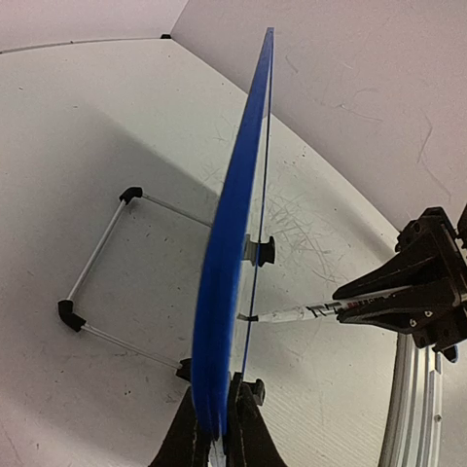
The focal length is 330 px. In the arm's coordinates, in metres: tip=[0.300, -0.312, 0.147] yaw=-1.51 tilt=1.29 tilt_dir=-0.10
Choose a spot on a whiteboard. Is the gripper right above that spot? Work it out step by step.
Whiteboard: pixel (227, 293)
Going straight down, the gripper lands at: (114, 441)
Gap right in the picture ~ -0.027 m (measured parallel to the ground, though from here the point appears right of the landing spot)
Gap up in the picture ~ 0.001 m
Picture right, in the arm's axes = (cos(yaw), sin(yaw)) = (cos(-1.51), sin(-1.51)) = (0.061, -0.998)
Picture up, in the arm's axes = (-sin(yaw), cos(yaw)) = (0.998, 0.061)
Move = gap right * picture right + gap up * picture up = -0.027 * (0.061, -0.998) + 0.001 * (0.998, 0.061) = (-0.001, 0.027) m
Target = tip + move = (0.300, -0.312) + (-0.001, 0.027) = (0.299, -0.285) m
Length of the move = sqrt((-0.001)**2 + 0.027**2) = 0.027 m
Lined up (within 0.02 m)? 0.027 >= 0.02, so no
